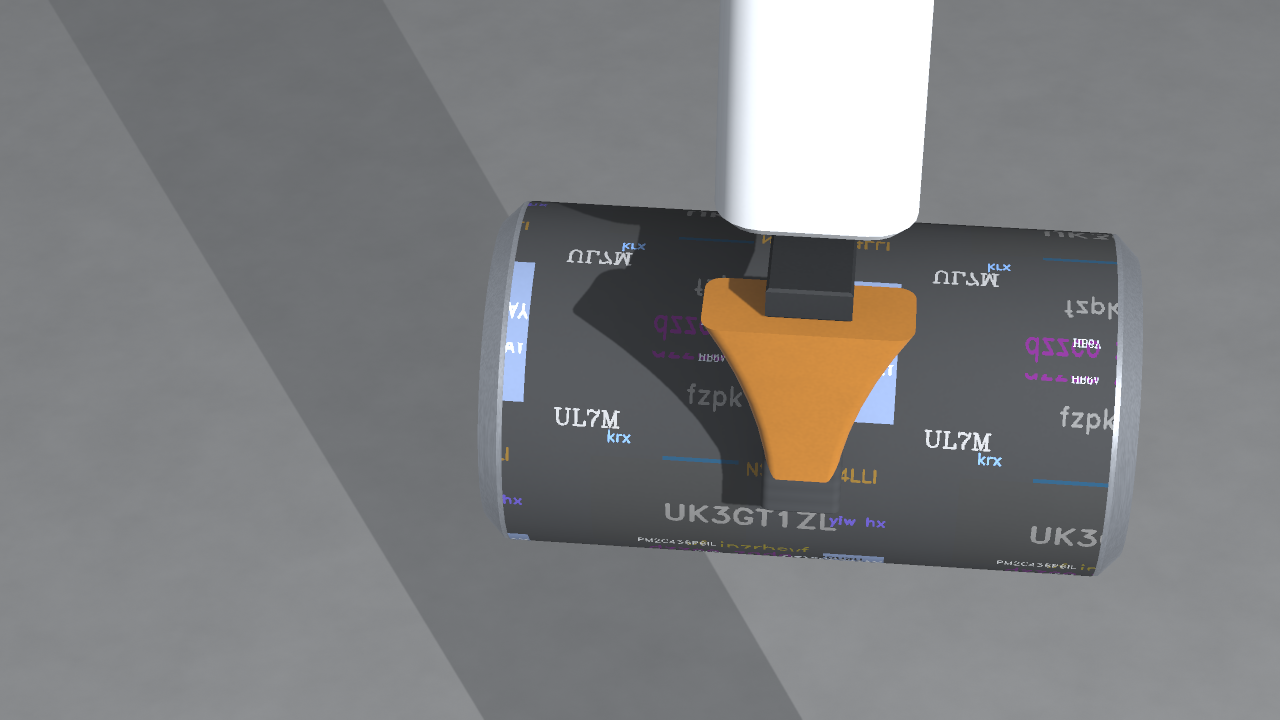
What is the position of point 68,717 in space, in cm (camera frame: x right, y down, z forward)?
(-41.3, 25.8, 225.4)

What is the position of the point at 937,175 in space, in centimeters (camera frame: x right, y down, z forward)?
(26.8, -16.6, 280.8)

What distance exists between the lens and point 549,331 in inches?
22.69

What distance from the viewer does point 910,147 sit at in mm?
537

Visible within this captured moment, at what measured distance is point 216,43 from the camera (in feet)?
10.112

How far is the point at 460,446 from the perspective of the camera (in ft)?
8.213

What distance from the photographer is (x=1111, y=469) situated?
570mm

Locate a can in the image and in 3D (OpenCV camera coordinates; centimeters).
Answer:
[923,453], at (5.2, 1.7, 57.2)

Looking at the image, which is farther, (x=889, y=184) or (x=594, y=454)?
(x=594, y=454)

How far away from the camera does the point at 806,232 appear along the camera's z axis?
54.6 cm

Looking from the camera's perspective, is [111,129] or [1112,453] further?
[111,129]

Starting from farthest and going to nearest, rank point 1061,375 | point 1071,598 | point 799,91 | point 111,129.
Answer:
point 111,129, point 1071,598, point 1061,375, point 799,91

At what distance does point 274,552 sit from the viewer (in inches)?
94.54

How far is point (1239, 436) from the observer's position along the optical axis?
2461 millimetres

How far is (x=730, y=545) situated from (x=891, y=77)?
11.0 cm

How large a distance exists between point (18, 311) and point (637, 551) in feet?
2.140

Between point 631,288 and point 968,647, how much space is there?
1719 mm
